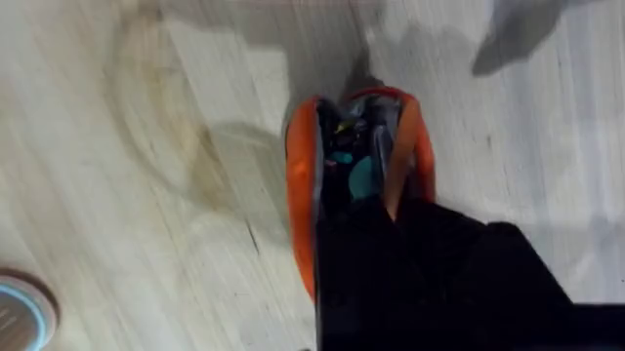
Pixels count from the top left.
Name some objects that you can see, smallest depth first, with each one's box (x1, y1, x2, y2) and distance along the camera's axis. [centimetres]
- orange pencil case: [286, 87, 436, 300]; 23.3 cm
- teal round object: [349, 156, 380, 201]; 24.5 cm

